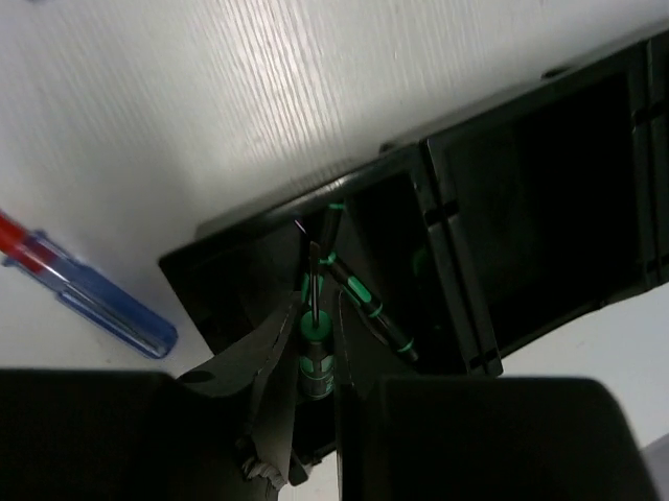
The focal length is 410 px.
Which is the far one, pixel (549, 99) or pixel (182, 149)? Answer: Pixel (182, 149) lies farther out.
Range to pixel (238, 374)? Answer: About 7.6 centimetres from the camera.
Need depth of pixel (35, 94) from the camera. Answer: Maybe 19.8 centimetres.
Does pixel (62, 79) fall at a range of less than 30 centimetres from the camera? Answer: Yes.
